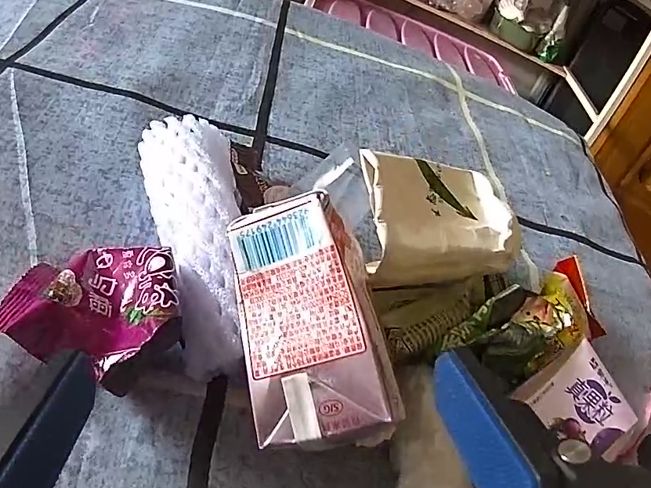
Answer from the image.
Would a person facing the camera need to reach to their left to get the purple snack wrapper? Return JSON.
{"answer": "no"}
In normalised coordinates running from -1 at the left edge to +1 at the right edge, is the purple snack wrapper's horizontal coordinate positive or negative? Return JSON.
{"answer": "negative"}
